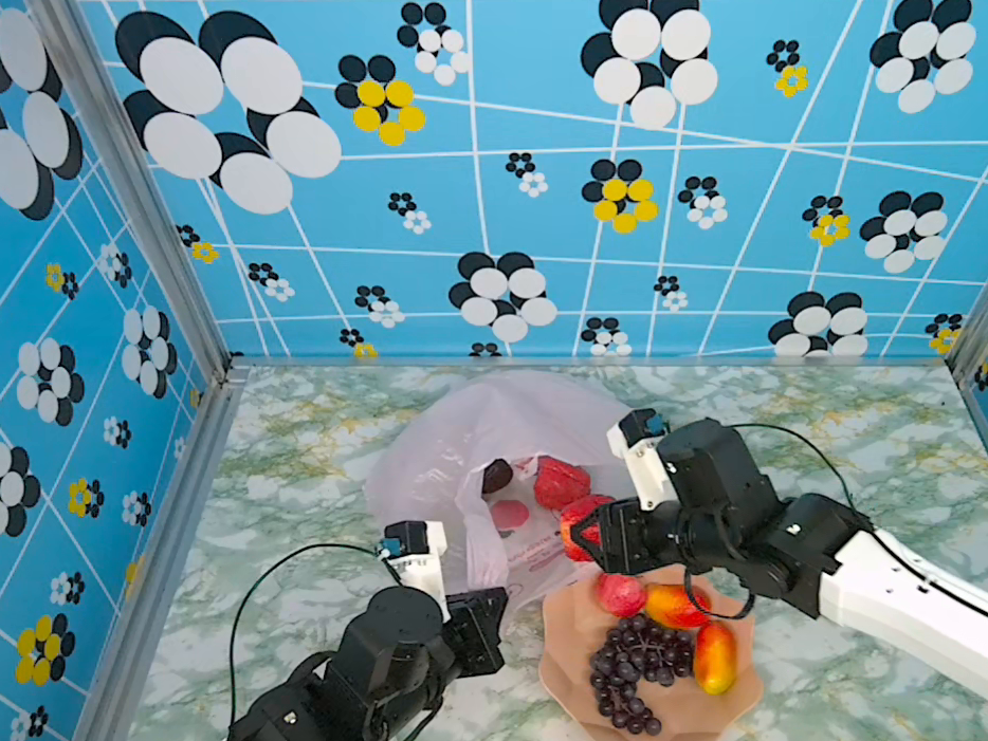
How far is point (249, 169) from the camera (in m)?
1.012
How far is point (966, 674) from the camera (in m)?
0.499
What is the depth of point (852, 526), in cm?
56.8
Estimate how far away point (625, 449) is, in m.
0.730
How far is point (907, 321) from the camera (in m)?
1.208
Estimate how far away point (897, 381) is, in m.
1.204
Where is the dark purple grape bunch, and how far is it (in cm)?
(627, 658), 86.4 cm
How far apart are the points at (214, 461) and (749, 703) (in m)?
0.799
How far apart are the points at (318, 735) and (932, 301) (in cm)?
105.9
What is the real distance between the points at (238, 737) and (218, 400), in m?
0.795
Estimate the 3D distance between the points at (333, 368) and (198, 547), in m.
0.344
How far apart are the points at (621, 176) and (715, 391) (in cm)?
36.3
